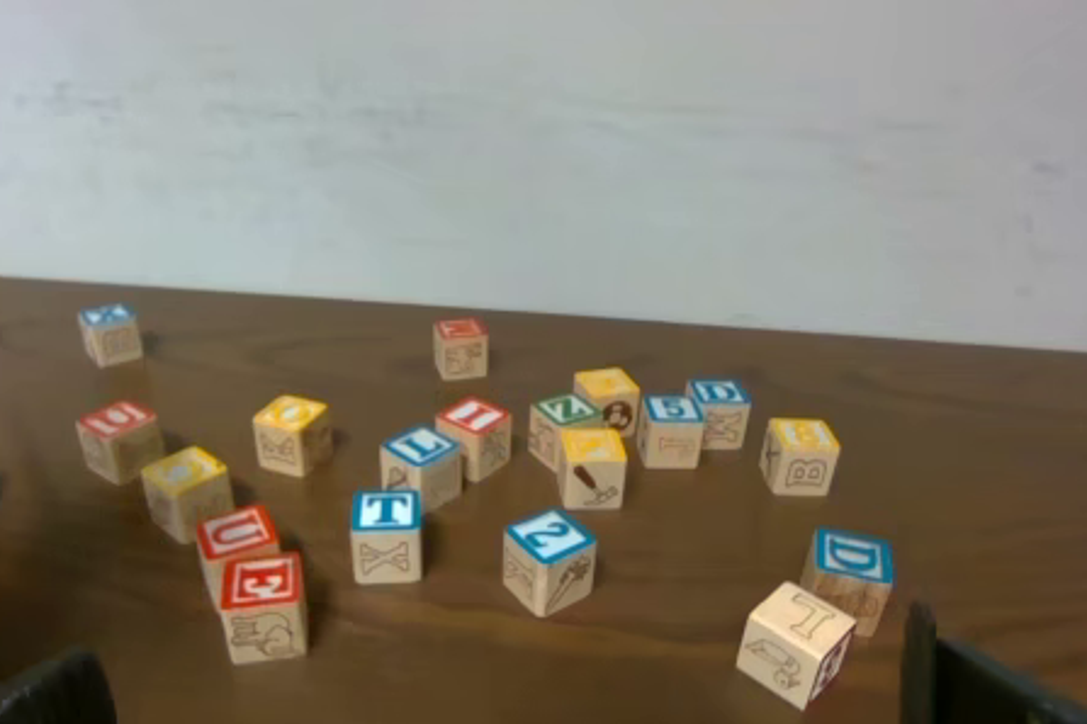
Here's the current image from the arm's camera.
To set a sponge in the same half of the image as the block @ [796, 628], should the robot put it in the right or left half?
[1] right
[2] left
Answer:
[1] right
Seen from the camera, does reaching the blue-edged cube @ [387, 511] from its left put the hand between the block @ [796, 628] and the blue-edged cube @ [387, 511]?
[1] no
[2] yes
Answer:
[1] no
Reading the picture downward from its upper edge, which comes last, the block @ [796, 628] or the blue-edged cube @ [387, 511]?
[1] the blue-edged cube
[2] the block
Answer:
[2] the block
